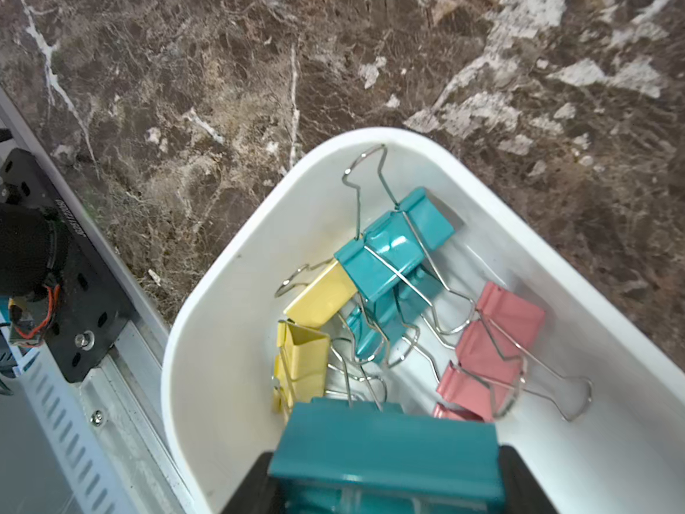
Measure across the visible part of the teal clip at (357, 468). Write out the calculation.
Physical span: about 4.2 cm
Endpoints: (275, 452), (504, 498)
Apparent span = sqrt((504 - 275)^2 + (498 - 452)^2) = 234 px
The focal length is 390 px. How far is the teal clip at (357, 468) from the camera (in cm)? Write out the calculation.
Depth = focal length * physical span / apparent span = 390 * 4.2 / 234 = 7.0 cm
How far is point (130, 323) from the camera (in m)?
0.277
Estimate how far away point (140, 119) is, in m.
0.300
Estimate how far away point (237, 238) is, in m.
0.167
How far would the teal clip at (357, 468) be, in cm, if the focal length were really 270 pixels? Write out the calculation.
Depth = focal length * physical span / apparent span = 270 * 4.2 / 234 = 4.8 cm
